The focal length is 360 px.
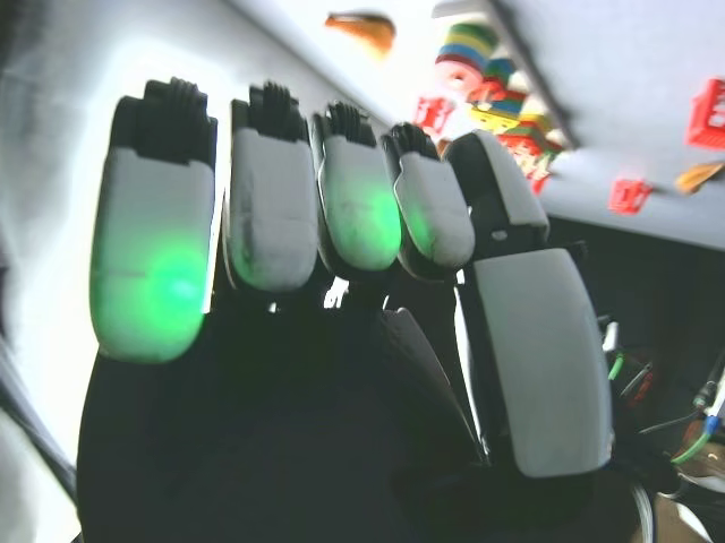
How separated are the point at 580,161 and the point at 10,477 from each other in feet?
2.553

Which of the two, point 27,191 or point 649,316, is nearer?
point 27,191

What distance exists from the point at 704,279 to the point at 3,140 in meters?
1.053

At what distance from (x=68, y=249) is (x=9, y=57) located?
6.61 inches

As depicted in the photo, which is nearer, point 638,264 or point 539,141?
point 539,141

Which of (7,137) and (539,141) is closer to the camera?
(7,137)

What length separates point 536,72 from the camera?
33.1 centimetres

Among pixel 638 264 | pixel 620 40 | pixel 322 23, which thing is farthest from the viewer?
pixel 638 264

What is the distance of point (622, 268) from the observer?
73.7 centimetres

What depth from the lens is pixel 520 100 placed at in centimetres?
34.7

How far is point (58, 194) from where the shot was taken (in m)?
0.326

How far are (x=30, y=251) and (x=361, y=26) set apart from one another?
376 mm

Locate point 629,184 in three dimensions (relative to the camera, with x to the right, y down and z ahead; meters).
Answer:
(0.368, -0.136, 0.487)

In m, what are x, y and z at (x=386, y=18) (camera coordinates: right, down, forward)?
(0.019, -0.242, 0.322)

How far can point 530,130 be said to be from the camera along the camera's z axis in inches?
15.38

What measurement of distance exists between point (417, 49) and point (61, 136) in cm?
34.7

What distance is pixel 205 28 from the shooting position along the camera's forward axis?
0.378m

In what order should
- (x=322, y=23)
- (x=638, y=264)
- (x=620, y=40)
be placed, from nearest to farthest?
1. (x=620, y=40)
2. (x=322, y=23)
3. (x=638, y=264)

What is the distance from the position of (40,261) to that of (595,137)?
1.975 feet

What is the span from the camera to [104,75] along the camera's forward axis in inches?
12.90

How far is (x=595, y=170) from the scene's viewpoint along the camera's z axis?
494mm

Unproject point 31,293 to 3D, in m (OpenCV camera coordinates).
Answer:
(-0.320, 0.011, 0.328)

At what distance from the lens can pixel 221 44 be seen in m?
0.392
